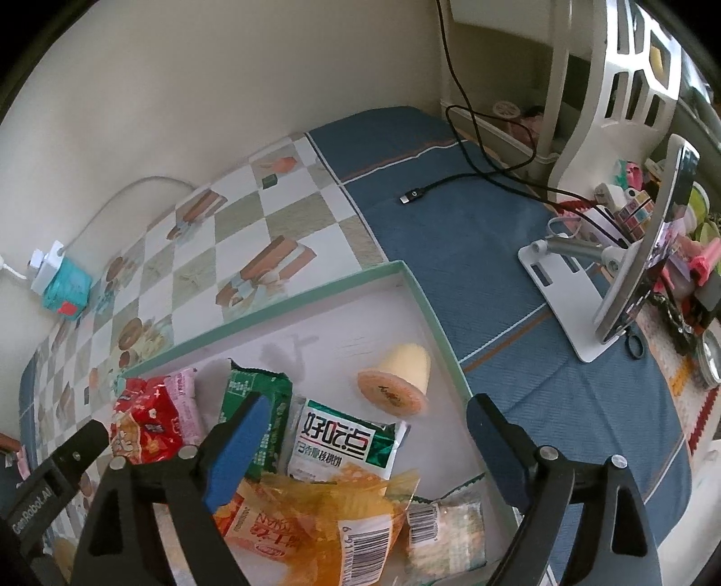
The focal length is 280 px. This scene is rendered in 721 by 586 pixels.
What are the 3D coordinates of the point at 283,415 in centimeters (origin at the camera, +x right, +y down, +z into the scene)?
(-5.6, 6.7, 17.5)

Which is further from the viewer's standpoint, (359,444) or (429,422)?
(429,422)

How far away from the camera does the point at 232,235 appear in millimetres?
274

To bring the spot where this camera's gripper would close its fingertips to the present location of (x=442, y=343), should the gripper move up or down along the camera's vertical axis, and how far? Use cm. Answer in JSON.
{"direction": "up", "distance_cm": 2.1}

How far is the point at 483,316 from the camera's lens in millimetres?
196

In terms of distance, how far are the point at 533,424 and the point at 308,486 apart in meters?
0.152

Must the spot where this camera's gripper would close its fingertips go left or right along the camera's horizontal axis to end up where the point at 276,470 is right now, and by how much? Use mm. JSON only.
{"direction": "left", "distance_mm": 63}

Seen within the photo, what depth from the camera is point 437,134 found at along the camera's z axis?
30.4 centimetres

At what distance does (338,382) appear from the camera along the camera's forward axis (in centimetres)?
19.0

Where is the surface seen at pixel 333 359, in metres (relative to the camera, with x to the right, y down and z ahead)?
(-0.023, 0.030, 0.198)

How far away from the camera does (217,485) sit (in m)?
0.060

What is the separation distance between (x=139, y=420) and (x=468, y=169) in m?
0.375

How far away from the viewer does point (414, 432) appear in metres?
0.168

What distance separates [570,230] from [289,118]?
1.315 ft

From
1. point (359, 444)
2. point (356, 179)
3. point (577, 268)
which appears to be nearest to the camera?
point (359, 444)

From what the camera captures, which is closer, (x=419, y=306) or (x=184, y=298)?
(x=419, y=306)

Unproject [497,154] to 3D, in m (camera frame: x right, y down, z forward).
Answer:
(0.180, -0.223, 0.299)

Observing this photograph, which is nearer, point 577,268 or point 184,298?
point 577,268

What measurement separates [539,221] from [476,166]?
101 mm

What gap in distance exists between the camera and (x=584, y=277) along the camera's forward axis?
193 millimetres

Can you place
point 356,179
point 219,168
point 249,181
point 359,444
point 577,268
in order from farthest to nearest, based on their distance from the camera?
point 219,168 → point 249,181 → point 356,179 → point 577,268 → point 359,444

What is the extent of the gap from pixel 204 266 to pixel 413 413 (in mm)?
256

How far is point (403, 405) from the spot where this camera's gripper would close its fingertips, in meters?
0.038

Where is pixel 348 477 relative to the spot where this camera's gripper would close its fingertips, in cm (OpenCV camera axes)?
(-1.1, 5.3, 0.8)

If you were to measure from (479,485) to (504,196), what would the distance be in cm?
26.4

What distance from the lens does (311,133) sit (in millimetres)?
346

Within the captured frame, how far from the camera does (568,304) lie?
7.27 inches
